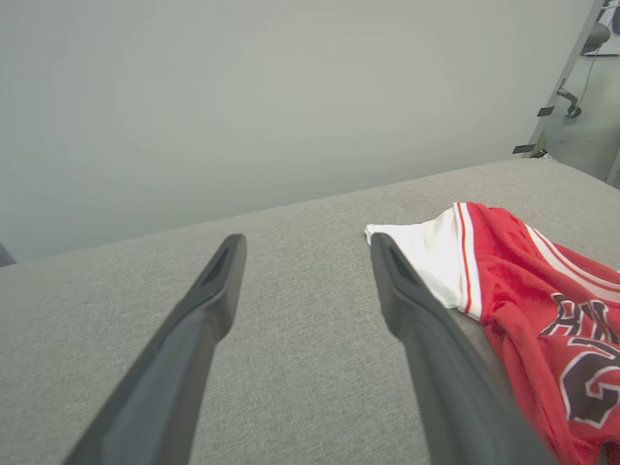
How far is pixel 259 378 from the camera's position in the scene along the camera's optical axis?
9.65 inches

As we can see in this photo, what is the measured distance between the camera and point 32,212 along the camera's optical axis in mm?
524

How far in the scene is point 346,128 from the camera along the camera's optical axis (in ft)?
1.93

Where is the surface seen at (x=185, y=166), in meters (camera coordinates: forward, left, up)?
(0.548, 0.223, 0.117)

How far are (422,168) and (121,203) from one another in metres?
0.62

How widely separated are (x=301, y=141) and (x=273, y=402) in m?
0.45

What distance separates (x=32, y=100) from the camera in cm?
41.6

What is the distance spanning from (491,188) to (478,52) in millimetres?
270

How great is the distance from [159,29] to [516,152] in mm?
804

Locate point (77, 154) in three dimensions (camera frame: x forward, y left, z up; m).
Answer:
(0.482, 0.375, 0.127)

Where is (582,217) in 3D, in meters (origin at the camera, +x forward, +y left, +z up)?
(0.434, -0.370, 0.020)

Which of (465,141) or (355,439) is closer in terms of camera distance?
(355,439)

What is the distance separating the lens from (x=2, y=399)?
8.81 inches

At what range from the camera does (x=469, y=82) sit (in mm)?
600

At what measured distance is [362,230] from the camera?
391mm

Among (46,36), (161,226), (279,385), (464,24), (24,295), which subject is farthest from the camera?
(161,226)

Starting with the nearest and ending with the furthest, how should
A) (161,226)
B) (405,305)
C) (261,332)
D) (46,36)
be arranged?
(405,305), (261,332), (46,36), (161,226)

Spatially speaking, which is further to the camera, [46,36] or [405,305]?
[46,36]

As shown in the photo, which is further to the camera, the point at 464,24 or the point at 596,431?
the point at 464,24

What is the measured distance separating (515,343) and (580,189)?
41.5 cm

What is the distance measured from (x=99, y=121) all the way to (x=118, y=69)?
0.291 feet

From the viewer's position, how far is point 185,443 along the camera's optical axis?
0.207ft

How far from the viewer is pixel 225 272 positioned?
0.276 ft
